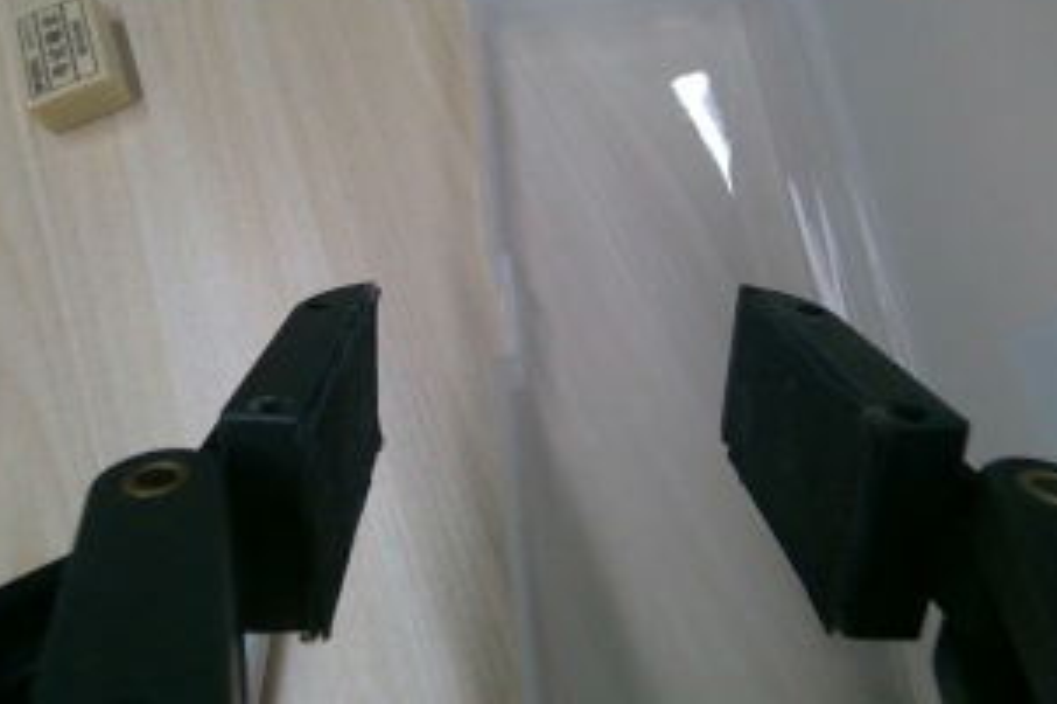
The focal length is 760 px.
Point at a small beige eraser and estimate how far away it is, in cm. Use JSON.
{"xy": [75, 68], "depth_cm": 18.8}
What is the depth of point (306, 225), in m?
0.181
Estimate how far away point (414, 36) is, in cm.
19.9
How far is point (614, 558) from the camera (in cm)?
14.7
